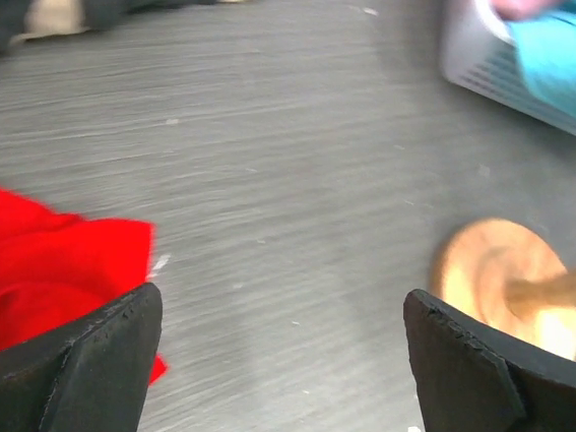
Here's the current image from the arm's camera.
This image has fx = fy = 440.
Input: how much do we shift the wrist sideways to center the fingers on the wooden hat stand near <501, 278>
Answer in meters. Positive means left.
Output: -0.193
Input: How far away from the fingertips is the white basket near <480, 61> in meters?
Output: 0.384
Input: Tell me the distance from the camera to the wooden hat stand near <501, 278>. Answer in meters.
Output: 0.389
